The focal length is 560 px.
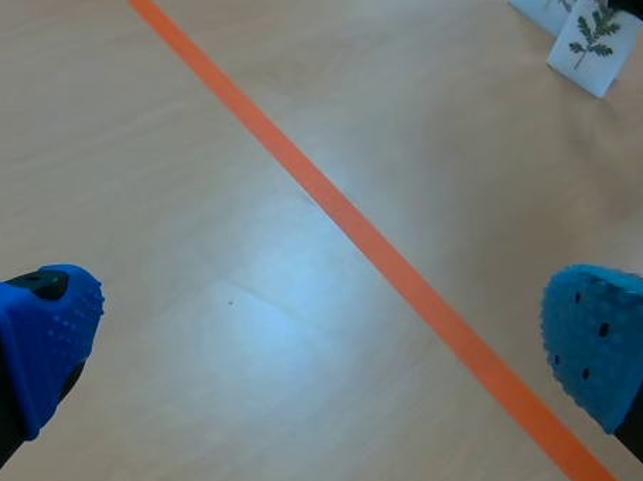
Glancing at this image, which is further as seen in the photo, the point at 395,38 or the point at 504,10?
the point at 504,10

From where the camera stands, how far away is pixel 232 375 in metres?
0.308

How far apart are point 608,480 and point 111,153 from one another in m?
0.372

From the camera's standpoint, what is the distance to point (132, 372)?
11.95 inches

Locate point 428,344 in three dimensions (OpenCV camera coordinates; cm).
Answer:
(6.2, 6.1, 32.9)

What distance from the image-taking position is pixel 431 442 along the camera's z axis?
0.969 ft

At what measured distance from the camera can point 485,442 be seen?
0.297 m

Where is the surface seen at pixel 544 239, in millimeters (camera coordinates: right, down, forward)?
(148, 0, 384)

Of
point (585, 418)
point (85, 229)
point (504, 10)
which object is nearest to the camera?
point (585, 418)

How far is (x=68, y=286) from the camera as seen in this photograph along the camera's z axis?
94mm

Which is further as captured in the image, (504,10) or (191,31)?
(504,10)

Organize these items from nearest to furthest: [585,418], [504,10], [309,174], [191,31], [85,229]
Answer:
[585,418] → [85,229] → [309,174] → [191,31] → [504,10]

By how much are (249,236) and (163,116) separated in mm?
136

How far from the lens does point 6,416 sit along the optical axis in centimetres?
8.1

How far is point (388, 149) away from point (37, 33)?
1.068 ft

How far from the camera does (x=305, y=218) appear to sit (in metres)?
0.378

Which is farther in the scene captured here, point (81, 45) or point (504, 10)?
point (504, 10)

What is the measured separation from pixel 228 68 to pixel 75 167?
0.155m

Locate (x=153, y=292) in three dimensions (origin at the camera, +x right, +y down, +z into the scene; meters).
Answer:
(-0.103, 0.032, 0.335)

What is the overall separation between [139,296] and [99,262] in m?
0.038

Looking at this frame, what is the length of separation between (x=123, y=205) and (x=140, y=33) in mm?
199

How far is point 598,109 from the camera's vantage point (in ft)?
1.544

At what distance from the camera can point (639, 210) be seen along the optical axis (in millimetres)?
407
